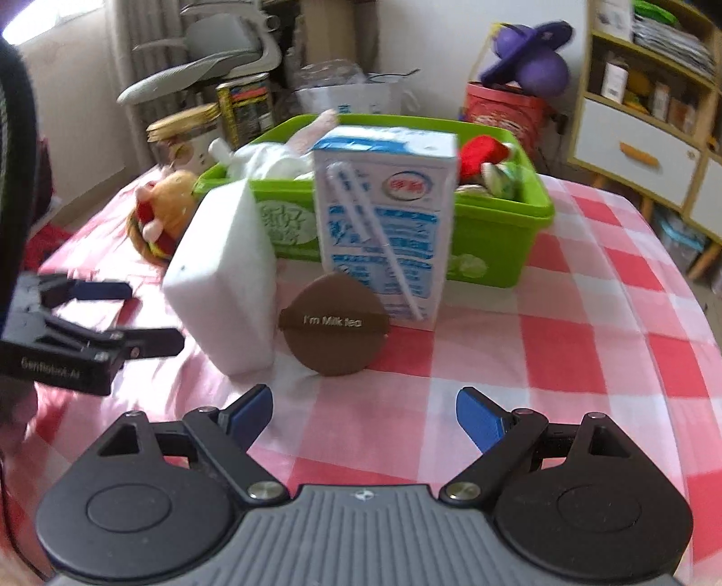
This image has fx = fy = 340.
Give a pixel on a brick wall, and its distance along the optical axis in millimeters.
I'd need a view that shows the brick wall, and this one doesn't.
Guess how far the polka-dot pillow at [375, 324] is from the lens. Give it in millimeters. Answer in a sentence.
I can't spot any polka-dot pillow.
